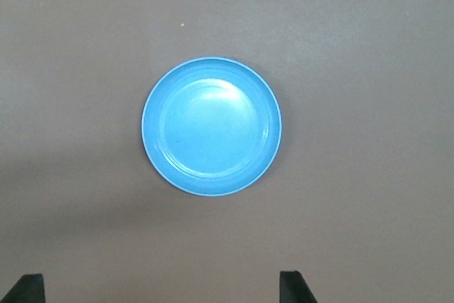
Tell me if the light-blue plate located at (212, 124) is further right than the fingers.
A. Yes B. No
A. Yes
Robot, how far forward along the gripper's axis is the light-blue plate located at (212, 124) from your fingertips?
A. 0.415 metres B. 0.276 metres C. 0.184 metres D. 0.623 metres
A. 0.415 metres
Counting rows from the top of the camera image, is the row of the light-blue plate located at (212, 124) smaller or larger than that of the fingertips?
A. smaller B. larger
A. smaller
